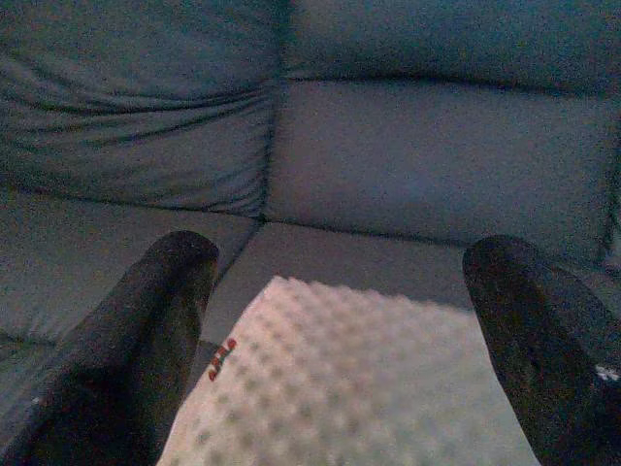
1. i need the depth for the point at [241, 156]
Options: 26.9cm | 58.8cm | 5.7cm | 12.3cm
58.8cm
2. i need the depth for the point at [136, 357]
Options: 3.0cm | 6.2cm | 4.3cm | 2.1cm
6.2cm
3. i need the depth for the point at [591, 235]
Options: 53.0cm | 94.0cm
53.0cm
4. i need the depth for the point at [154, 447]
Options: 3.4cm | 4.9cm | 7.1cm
7.1cm
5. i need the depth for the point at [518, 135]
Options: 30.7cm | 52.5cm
52.5cm
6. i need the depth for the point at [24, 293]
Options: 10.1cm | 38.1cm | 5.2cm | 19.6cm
38.1cm
